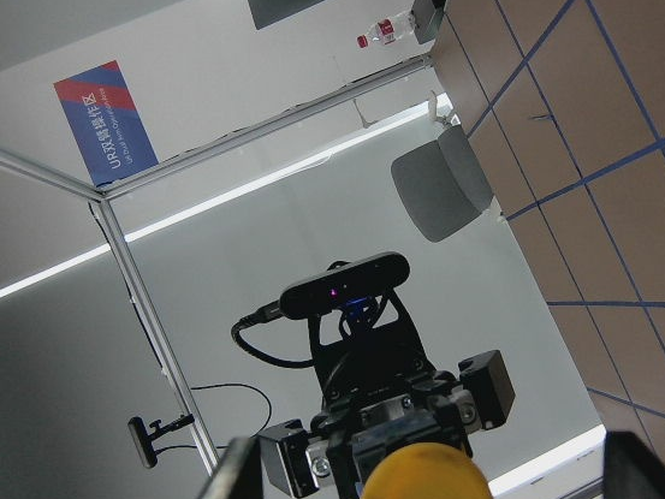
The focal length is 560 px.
Tell me the up/down offset of the yellow button at <426, 488> relative to the end effector's line of sight in the wrist image.
Answer: 17 mm down
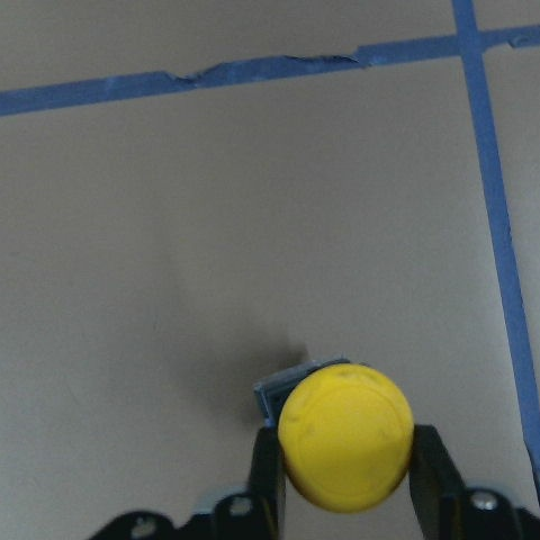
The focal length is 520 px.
Tell me the up/down offset of the yellow button at <345, 428> relative to the end effector's line of sight in the wrist image.
Answer: 15 mm up
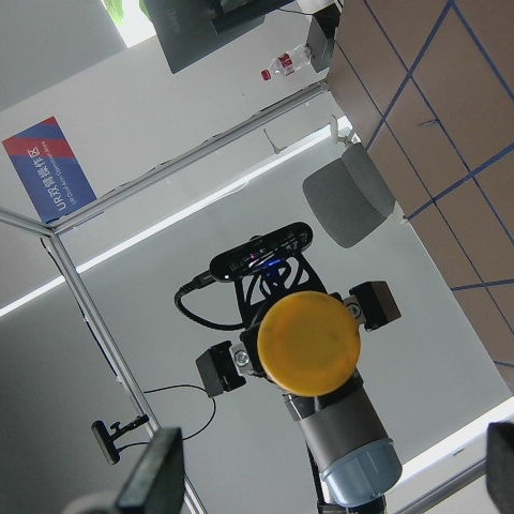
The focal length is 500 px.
Tell me the up/down offset of the yellow button at <308, 336> relative to the end effector's line of sight in the wrist image.
Answer: 24 mm up
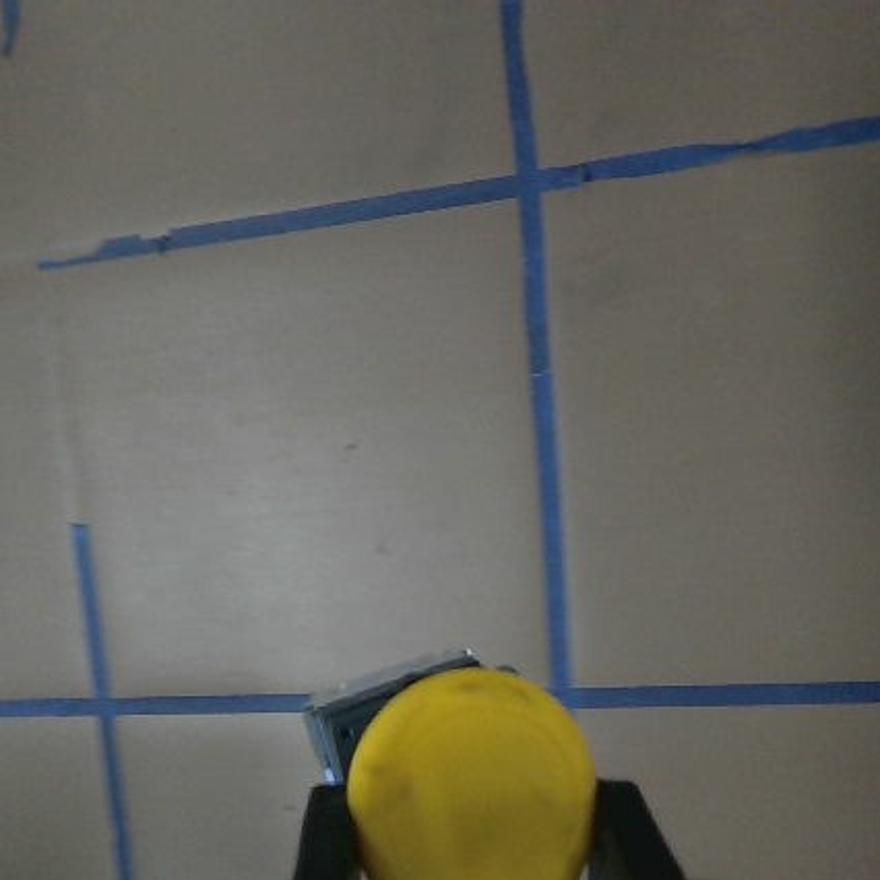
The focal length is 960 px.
Tell me the up/down offset of the yellow button at <472, 769> relative to the end effector's line of sight in the wrist image.
Answer: 18 mm up
